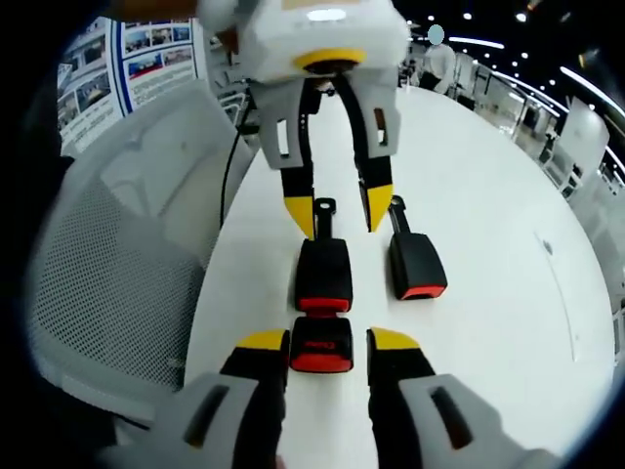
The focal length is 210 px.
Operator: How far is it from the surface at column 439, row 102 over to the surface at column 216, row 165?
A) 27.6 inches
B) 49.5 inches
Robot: B
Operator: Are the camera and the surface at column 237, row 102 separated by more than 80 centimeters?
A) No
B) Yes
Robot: B
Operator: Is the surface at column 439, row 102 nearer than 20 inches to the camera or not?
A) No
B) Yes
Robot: A
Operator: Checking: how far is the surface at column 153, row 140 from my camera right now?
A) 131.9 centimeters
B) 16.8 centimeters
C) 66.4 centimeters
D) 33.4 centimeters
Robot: B
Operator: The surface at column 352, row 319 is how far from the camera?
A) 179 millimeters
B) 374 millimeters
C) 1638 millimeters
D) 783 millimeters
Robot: A
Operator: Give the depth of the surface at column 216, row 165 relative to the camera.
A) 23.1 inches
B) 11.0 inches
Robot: B
